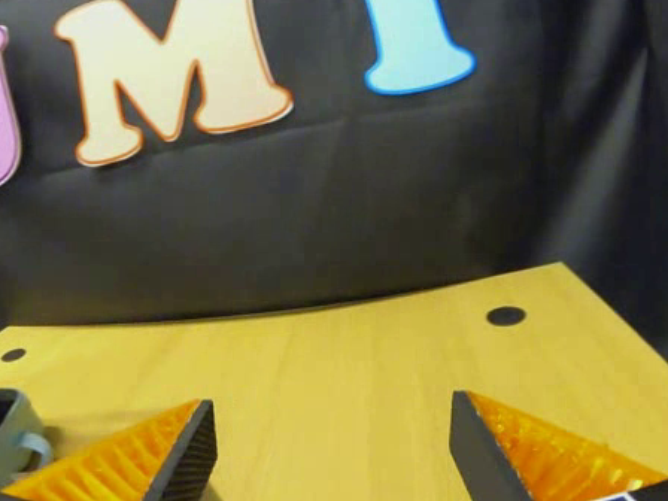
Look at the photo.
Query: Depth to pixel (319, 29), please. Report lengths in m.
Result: ~0.664 metres
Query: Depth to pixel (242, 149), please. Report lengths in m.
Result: ~0.711 metres
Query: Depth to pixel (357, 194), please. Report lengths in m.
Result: ~0.732 metres
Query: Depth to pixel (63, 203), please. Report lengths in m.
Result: ~0.735 metres
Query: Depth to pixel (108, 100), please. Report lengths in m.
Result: ~0.688 metres
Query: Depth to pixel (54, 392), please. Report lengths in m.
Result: ~0.612 metres
